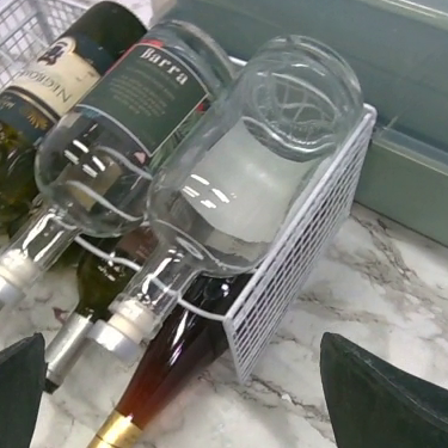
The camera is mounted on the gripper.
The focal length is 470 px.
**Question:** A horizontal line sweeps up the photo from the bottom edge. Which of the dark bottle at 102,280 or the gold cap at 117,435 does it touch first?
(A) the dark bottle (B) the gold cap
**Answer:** (B)

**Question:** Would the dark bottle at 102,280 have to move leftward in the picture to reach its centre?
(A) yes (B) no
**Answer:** (B)

